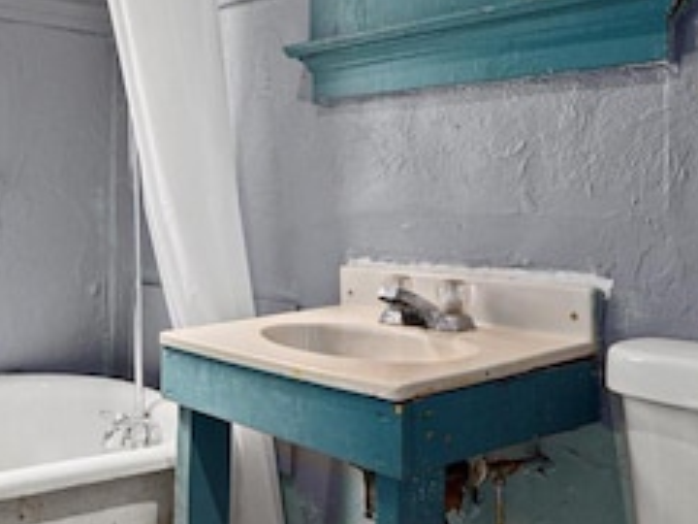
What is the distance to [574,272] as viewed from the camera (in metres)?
1.43

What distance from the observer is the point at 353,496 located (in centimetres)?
177

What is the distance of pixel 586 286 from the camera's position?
4.62ft

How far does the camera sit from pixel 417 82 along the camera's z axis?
5.23ft

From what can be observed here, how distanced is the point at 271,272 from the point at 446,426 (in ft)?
2.81

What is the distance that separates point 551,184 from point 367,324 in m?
0.36

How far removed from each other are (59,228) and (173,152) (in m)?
0.73

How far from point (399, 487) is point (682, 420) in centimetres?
33

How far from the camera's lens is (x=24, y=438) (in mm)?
2057

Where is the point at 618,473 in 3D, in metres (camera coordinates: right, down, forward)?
(0.36, 0.29, 1.39)

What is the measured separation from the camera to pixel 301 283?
6.16ft

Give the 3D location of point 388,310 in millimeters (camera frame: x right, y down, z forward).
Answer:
(54, 73, 1525)

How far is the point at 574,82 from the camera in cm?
141

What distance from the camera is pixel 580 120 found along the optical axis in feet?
4.61

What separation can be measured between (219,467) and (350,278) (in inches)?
17.4

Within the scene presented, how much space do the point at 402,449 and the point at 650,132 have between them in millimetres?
576

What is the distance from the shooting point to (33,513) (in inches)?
56.3

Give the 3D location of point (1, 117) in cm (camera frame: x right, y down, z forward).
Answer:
(-88, -36, 216)
